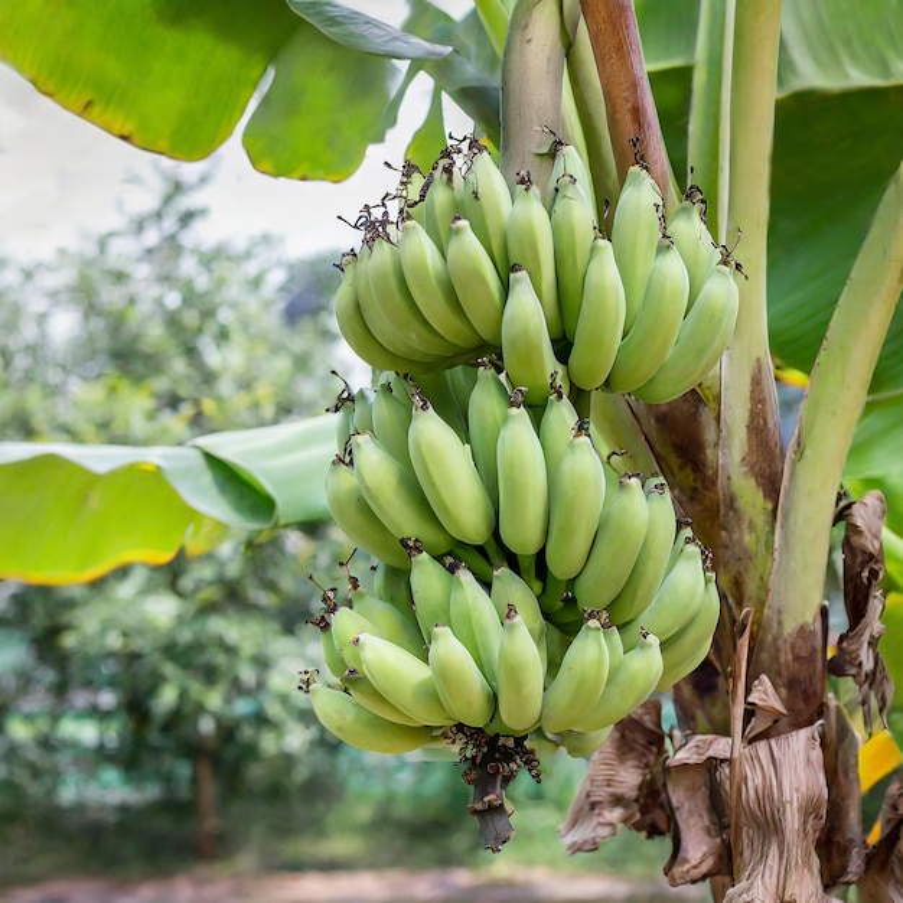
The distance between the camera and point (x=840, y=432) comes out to 136.3 centimetres.
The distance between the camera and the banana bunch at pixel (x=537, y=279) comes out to 115.2 centimetres.
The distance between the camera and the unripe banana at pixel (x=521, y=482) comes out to 109.5 centimetres.
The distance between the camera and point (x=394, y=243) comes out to 120.4 centimetres.
